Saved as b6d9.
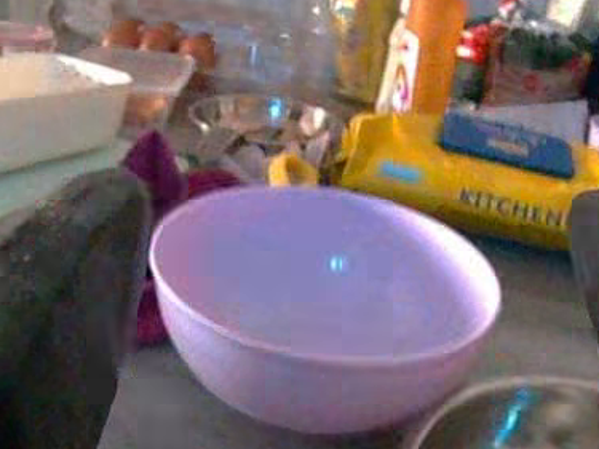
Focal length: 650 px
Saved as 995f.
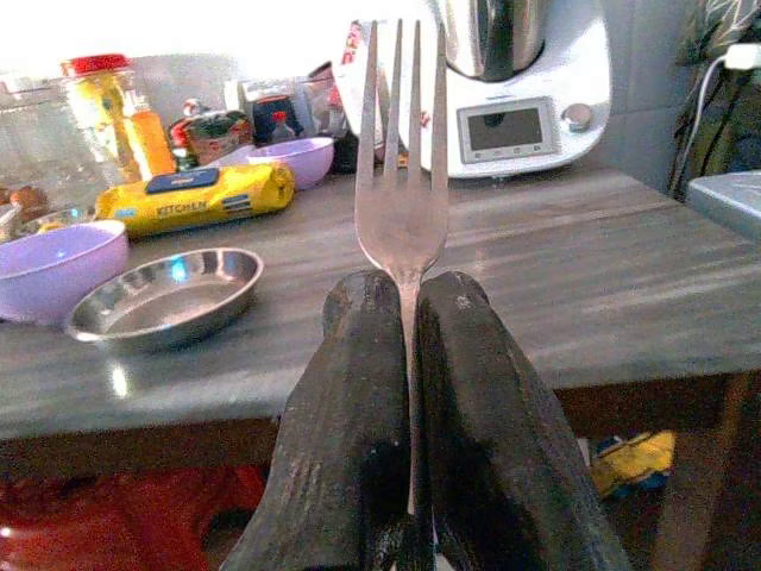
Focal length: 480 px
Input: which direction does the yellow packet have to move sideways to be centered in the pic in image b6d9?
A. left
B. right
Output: A.
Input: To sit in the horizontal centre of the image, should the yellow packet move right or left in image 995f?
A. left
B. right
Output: B.
